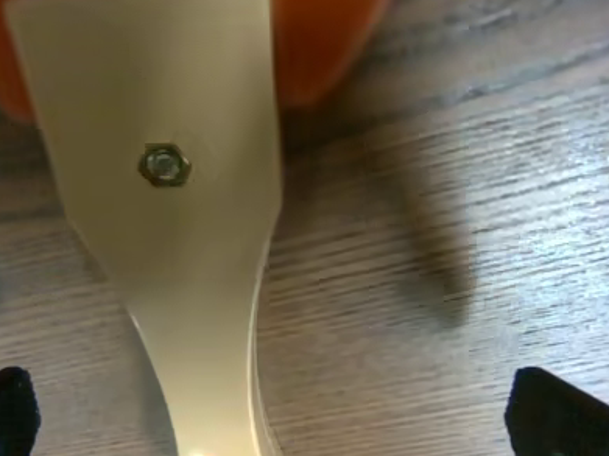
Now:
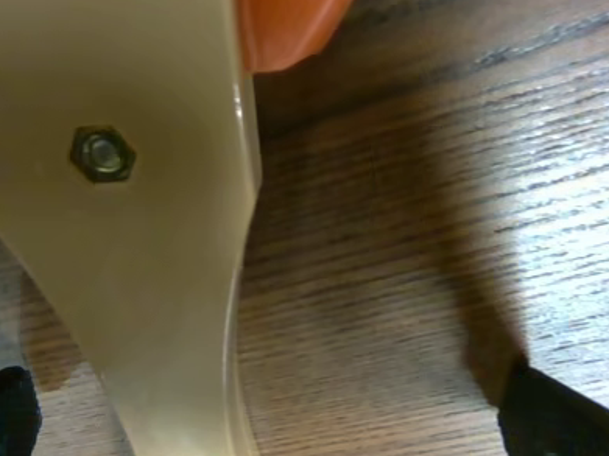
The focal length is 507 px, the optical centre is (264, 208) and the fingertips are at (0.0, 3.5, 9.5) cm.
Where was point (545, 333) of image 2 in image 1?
[515, 319]
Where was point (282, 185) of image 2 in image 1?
[297, 191]
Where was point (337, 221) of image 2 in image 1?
[342, 221]
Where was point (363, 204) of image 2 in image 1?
[364, 208]
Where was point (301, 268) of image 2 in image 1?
[311, 260]
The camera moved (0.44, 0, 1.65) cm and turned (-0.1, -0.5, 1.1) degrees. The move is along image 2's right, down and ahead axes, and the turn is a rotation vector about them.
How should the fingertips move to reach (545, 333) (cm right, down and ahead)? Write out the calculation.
In image 1: (515, 319)
Lens distortion: small
Corrected for the turn = (515, 319) rotated by (0.1, 0.5, -1.1) degrees = (523, 314)
Shift in x = 523 - 545 = -22 px
Pixels from centre = 523 - 264 = 259 px
Depth = (focal length * move right - pixels from centre * move ahead) / shift = (507 * 0.44 - 259 * 1.65) / (-22) = (223.08 - 427.35) / (-22) = -204.27 / (-22) = 9.3 cm
Right of the camera = (x - centre x) * depth / focal length = (545 - 264) * 9.3 / 507 = 5.2 cm
Down from the camera = (y - centre y) * depth / focal length = (333 - 208) * 9.3 / 507 = 2.3 cm
Offset = (right, down, depth) - fingertips = (5.2, 2.3, 9.3) - (0.0, 3.5, 9.5) = (5.2, -1.2, -0.2) cm
Is that point where the fingertips would close? no
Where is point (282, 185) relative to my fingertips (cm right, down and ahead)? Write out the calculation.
In image 1: (297, 191)
Lens distortion: small
Corrected for the turn = (297, 191) rotated by (0.1, 0.5, -1.1) degrees = (301, 189)
Shift in x = 301 - 282 = 19 px
Pixels from centre = 301 - 264 = 37 px
Depth = (focal length * move right - pixels from centre * move ahead) / shift = (507 * 0.44 - 37 * 1.65) / 19 = (223.08 - 61.05) / 19 = 162.03 / 19 = 8.5 cm
Right of the camera = (x - centre x) * depth / focal length = (282 - 264) * 8.5 / 507 = 0.3 cm
Down from the camera = (y - centre y) * depth / focal length = (185 - 208) * 8.5 / 507 = -0.4 cm
Offset = (right, down, depth) - fingertips = (0.3, -0.4, 8.5) - (0.0, 3.5, 9.5) = (0.3, -3.9, -1.0) cm
Is that point where the fingertips would close? no
